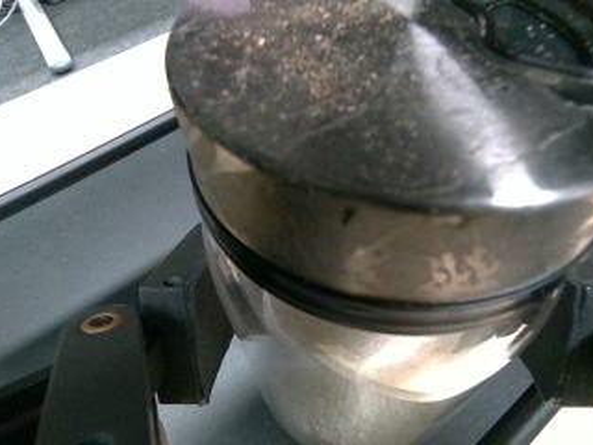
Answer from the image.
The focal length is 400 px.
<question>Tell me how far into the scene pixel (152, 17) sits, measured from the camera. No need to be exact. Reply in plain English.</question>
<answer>About 1.72m from the camera.</answer>
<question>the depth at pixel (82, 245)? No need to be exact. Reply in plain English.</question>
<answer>Estimated at 0.23m.</answer>
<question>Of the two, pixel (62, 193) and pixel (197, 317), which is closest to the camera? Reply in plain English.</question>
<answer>Going with pixel (197, 317).</answer>
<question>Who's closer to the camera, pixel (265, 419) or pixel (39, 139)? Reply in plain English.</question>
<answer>It looks like pixel (265, 419) is nearer.</answer>
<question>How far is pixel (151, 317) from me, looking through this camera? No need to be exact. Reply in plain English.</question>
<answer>Roughly 0.08m from the viewpoint.</answer>
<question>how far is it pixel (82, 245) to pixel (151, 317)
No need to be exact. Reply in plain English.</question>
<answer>Straight line: 0.18m.</answer>
